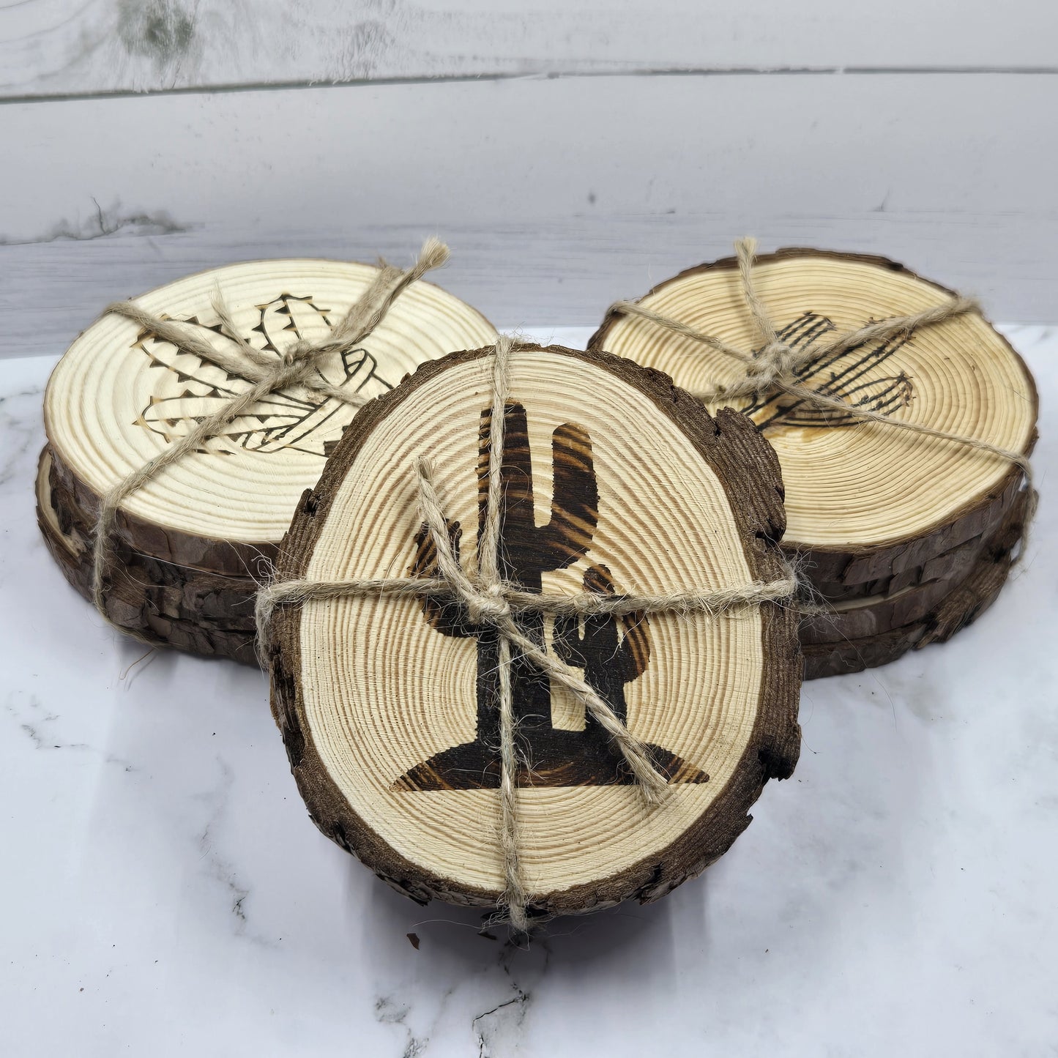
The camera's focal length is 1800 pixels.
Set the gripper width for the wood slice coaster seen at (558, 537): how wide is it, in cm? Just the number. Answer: 9.9
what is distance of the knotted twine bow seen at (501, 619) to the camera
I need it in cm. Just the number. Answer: 31.2
